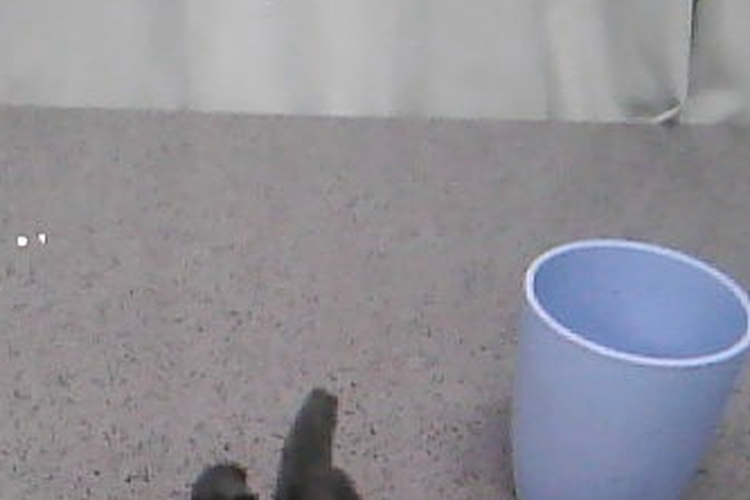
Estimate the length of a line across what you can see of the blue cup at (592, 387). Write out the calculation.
Physical size ≈ 7.1 cm
Opposite edges: (518, 356), (711, 438)
Apparent size = √((711 − 518)² + (438 − 356)²) = 210 px
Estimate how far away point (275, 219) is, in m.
0.639
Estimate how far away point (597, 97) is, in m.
0.763
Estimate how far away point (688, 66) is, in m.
0.749
